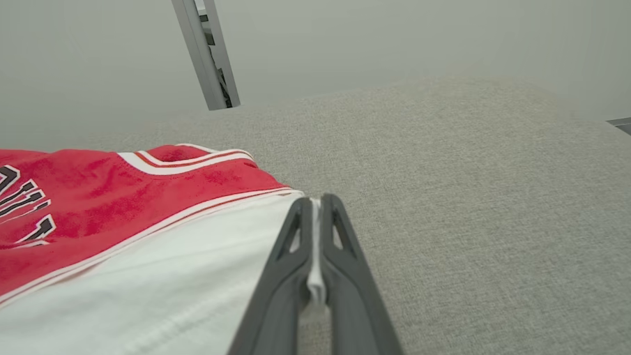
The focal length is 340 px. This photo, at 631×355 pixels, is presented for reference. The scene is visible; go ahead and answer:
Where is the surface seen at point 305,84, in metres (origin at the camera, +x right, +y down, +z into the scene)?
(-0.022, -0.192, 0.700)

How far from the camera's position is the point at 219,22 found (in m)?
0.617

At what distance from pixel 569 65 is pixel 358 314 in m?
0.906

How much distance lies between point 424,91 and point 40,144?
0.728 m

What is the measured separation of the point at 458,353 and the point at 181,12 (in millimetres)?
647

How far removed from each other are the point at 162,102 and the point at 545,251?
670mm

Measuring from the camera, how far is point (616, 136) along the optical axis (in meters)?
0.292

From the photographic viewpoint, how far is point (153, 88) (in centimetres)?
65.3

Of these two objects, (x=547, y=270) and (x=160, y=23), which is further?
(x=160, y=23)

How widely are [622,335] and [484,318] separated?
0.202 ft

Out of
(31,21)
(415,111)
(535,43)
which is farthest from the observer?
(535,43)

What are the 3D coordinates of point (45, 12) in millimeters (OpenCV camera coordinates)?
(-454, -278, 556)

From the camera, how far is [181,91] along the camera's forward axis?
0.667m

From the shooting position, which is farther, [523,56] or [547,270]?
[523,56]

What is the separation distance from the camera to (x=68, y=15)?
1.851ft

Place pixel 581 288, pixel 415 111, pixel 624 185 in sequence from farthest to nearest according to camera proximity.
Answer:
pixel 415 111 → pixel 624 185 → pixel 581 288

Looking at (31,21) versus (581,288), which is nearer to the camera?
(581,288)

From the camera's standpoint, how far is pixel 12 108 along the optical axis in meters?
0.629

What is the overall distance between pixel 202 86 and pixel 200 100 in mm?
27

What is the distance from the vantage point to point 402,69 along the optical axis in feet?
2.302

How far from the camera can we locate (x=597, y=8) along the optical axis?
0.670 m

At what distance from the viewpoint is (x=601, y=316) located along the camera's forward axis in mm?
165

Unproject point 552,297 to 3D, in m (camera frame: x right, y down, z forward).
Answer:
(0.122, 0.062, 0.175)
